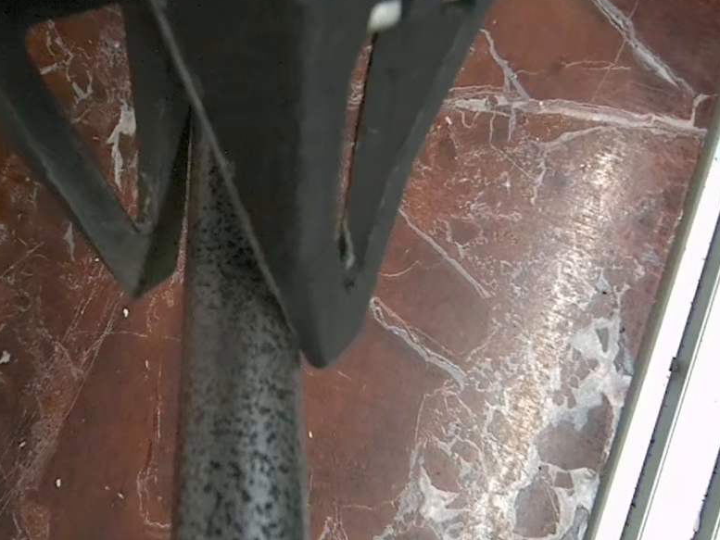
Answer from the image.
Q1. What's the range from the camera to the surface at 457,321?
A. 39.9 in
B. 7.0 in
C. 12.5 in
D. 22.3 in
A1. C

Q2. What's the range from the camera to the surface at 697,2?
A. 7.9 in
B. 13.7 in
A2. B

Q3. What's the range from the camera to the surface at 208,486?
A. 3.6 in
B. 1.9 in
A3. A

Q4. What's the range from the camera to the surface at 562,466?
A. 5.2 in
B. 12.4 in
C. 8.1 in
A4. B

